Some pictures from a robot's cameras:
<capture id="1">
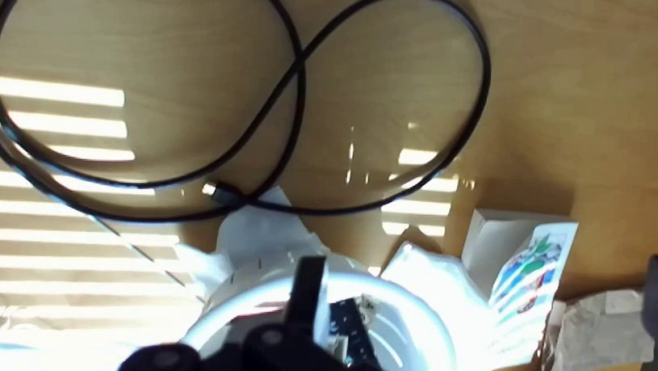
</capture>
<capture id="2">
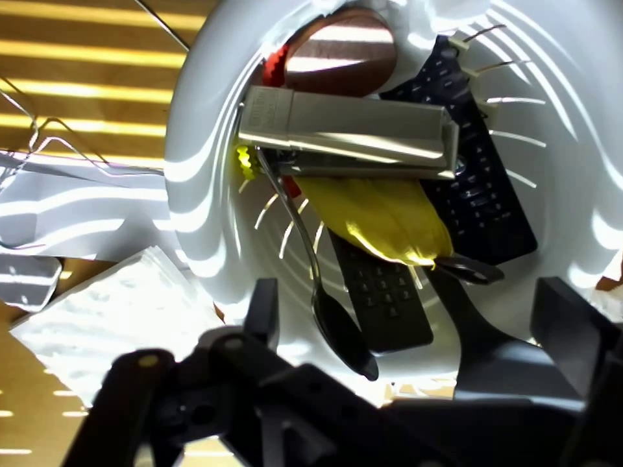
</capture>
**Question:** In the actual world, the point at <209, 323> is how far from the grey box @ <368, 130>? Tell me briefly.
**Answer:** Straight line: 26 cm.

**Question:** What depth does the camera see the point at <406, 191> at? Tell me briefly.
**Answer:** About 31 cm.

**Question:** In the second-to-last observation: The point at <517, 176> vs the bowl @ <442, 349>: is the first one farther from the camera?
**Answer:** yes

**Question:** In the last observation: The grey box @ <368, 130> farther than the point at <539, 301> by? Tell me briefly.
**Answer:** Roughly 12 cm.

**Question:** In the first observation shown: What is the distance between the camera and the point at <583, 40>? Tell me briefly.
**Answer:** 60 cm.

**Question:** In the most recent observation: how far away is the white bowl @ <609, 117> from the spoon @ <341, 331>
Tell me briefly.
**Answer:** Approximately 19 cm.

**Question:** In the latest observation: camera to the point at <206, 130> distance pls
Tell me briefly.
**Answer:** Maybe 25 cm.

